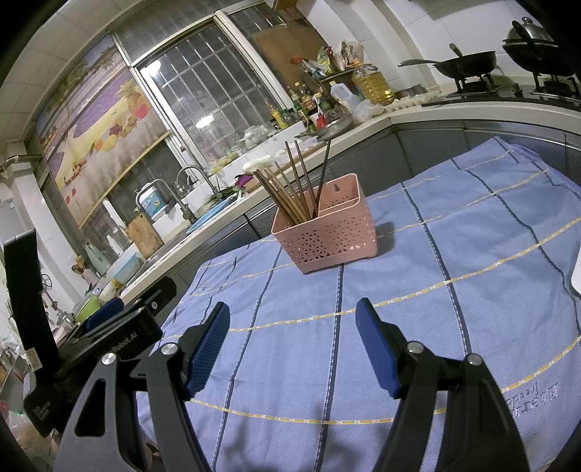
Quick one: the point at (131, 123) nearer the lens than the point at (404, 292)? Yes or no? No.
Could you work out the distance between the point at (136, 214) and the point at (219, 143), in m? A rough figure will do. Digits only. 0.8
Give me the range from the camera to the point at (136, 214). (Unit: m) A rough figure will do. Digits only. 1.2
For this image, is the point at (360, 366) less than 0.4 m away from the camera? Yes or no? Yes.
Find the distance between the point at (206, 163) and the camera. (Unit: m) A rough figure will do. Digits only. 1.3
Along the viewing direction, how far away is the point at (219, 143), in m? A rough figure will do. Digits only. 1.4
How much distance lies between the point at (206, 163) and the point at (360, 366), point to point, in m? A rough figure will do. Digits only. 1.4
